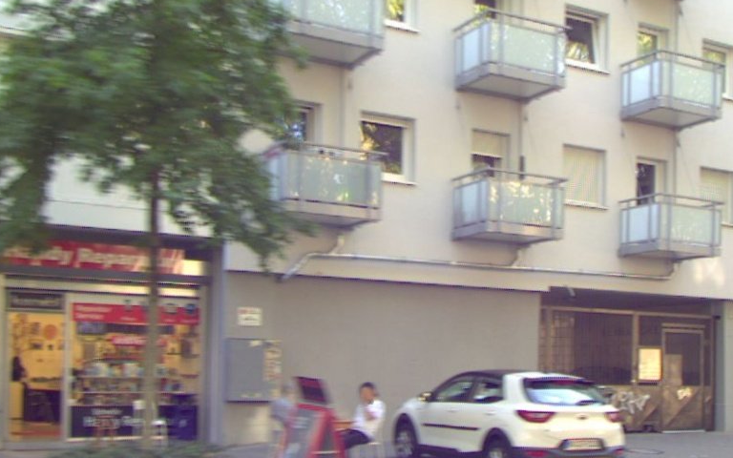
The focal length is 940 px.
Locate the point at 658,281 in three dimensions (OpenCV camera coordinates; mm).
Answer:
(6371, 1099, 20499)

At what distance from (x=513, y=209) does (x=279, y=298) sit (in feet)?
14.9

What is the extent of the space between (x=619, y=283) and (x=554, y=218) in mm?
3234

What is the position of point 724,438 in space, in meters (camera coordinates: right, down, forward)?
(7.25, 4.04, 18.54)

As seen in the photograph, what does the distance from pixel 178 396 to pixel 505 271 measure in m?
6.74

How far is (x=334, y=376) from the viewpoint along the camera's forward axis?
16970 mm

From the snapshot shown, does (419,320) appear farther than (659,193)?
No

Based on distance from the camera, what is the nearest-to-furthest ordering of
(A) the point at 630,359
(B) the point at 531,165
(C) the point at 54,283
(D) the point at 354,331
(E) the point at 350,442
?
(E) the point at 350,442
(C) the point at 54,283
(D) the point at 354,331
(B) the point at 531,165
(A) the point at 630,359

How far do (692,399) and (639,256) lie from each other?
379cm

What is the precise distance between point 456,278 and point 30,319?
1049cm

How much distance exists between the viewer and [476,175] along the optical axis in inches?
682

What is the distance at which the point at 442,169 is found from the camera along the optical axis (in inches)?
714

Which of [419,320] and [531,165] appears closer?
[419,320]

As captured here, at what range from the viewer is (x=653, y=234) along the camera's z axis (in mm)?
20837

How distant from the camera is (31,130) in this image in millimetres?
10258

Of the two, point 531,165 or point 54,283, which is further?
point 531,165

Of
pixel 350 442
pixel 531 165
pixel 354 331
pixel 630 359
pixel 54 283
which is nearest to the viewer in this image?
pixel 350 442

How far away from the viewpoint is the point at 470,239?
60.1 ft

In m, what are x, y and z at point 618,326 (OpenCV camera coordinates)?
(6.84, 2.53, 25.23)

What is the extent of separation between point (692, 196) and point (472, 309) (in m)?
6.25

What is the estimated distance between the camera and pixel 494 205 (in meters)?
17.2

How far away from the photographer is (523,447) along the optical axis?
11.4 metres

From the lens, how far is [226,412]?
1593cm
